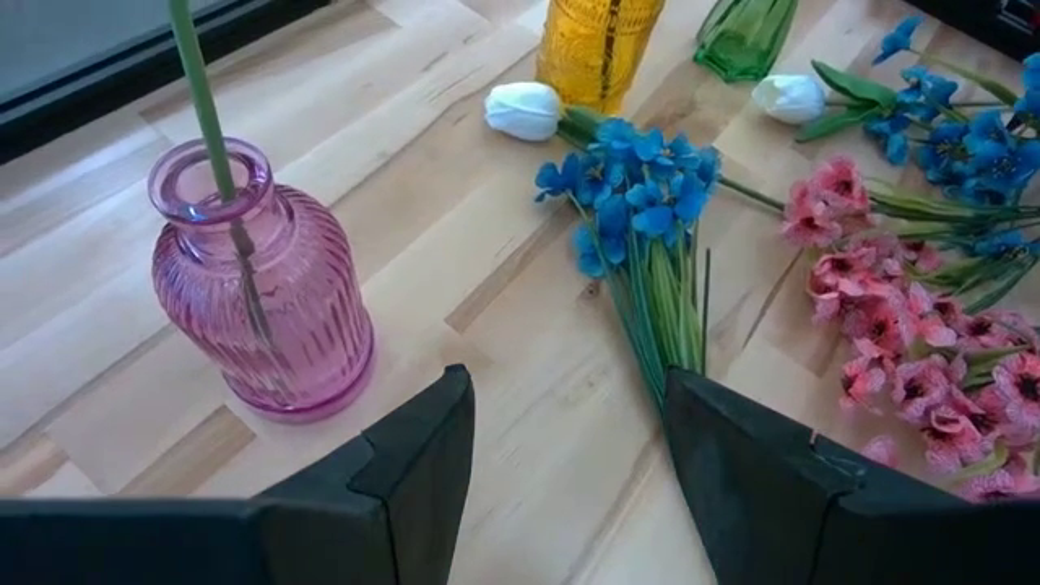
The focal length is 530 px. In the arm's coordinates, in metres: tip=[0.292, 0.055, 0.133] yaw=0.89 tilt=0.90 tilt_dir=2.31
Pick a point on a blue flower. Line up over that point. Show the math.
Blue flower: pixel (558, 181)
Where the gripper would land: (491, 505)
Gap right in the image ≈ 0.029 m
Gap up in the image ≈ 0.170 m
Image right, in the arm's axes = (cos(yaw), sin(yaw)) = (cos(0.89), sin(0.89)) = (0.629, 0.777)
Image up, in the arm's axes = (-sin(yaw), cos(yaw)) = (-0.777, 0.629)
Move = gap right * image right + gap up * image up = 0.029 * (0.629, 0.777) + 0.170 * (-0.777, 0.629) = (-0.114, 0.129) m
Target = tip + move = (0.292, 0.055) + (-0.114, 0.129) = (0.178, 0.184) m
Distance to move = sqrt((-0.114)^2 + 0.129^2) = 0.172 m
Lined up before moving (within 0.02 m)? 0.172 >= 0.02, so no
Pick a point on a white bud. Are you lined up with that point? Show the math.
White bud: pixel (522, 104)
Where the gripper would land: (491, 505)
Gap right in the image ≈ 0.008 m
Gap up in the image ≈ 0.221 m
Image right, in the arm's axes = (cos(yaw), sin(yaw)) = (cos(0.89), sin(0.89)) = (0.629, 0.777)
Image up, in the arm's axes = (-sin(yaw), cos(yaw)) = (-0.777, 0.629)
Move = gap right * image right + gap up * image up = 0.008 * (0.629, 0.777) + 0.221 * (-0.777, 0.629) = (-0.167, 0.145) m
Target = tip + move = (0.292, 0.055) + (-0.167, 0.145) = (0.125, 0.200) m
Distance to move = sqrt((-0.167)^2 + 0.145^2) = 0.221 m
Lined up (within 0.02 m)? 0.221 >= 0.02, so no
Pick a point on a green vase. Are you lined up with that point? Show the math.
Green vase: pixel (745, 26)
Where the gripper would land: (491, 505)
Gap right in the image ≈ 0.166 m
Gap up in the image ≈ 0.317 m
Image right, in the arm's axes = (cos(yaw), sin(yaw)) = (cos(0.89), sin(0.89)) = (0.629, 0.777)
Image up, in the arm's axes = (-sin(yaw), cos(yaw)) = (-0.777, 0.629)
Move = gap right * image right + gap up * image up = 0.166 * (0.629, 0.777) + 0.317 * (-0.777, 0.629) = (-0.142, 0.328) m
Target = tip + move = (0.292, 0.055) + (-0.142, 0.328) = (0.150, 0.383) m
Distance to move = sqrt((-0.142)^2 + 0.328^2) = 0.357 m
Lined up (within 0.02 m)? 0.357 >= 0.02, so no
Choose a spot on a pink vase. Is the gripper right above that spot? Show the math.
Pink vase: pixel (254, 277)
Where the gripper would land: (491, 505)
Gap right in the image ≈ -0.084 m
Gap up in the image ≈ 0.045 m
Image right, in the arm's axes = (cos(yaw), sin(yaw)) = (cos(0.89), sin(0.89)) = (0.629, 0.777)
Image up, in the arm's axes = (-sin(yaw), cos(yaw)) = (-0.777, 0.629)
Move = gap right * image right + gap up * image up = -0.084 * (0.629, 0.777) + 0.045 * (-0.777, 0.629) = (-0.088, -0.037) m
Target = tip + move = (0.292, 0.055) + (-0.088, -0.037) = (0.204, 0.018) m
Distance to move = sqrt((-0.088)^2 + (-0.037)^2) = 0.095 m
Lined up (within 0.02 m)? 0.095 >= 0.02, so no
